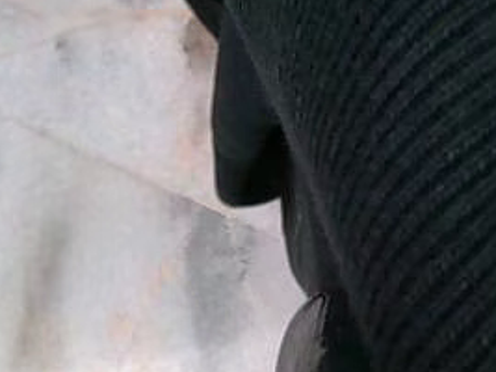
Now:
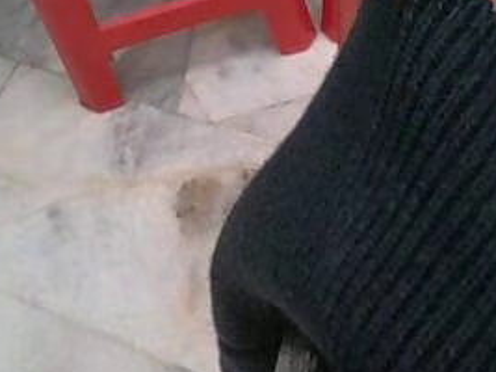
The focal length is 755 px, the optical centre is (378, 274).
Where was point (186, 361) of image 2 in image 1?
[190, 192]
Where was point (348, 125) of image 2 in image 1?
on the gripper
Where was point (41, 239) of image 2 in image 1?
[49, 68]
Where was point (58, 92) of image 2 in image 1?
out of view
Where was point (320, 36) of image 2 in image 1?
out of view
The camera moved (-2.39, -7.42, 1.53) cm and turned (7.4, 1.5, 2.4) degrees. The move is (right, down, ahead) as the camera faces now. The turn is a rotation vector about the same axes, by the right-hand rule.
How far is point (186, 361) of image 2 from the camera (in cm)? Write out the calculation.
Match in image 1: (190, 192)
Lens distortion: small
Without the rotation = (190, 192) rotated by (-7.4, -1.5, -2.4) degrees = (169, 298)
Shift in y = 298 − 361 = -63 px
Pixels from centre = 298 − 274 = 24 px
Depth = (focal length × move down − pixels from centre × move ahead) ÷ shift = (755 × (-7.42) − 24 × 1.53) ÷ (-63) = (-5602.1 − 36.72) ÷ (-63) = -5638.82 ÷ (-63) = 89.5 cm
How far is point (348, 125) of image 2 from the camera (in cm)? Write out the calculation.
Match in image 1: it moves with the camera, so can't triangulate
Depth by eye ≈ 6.5 cm
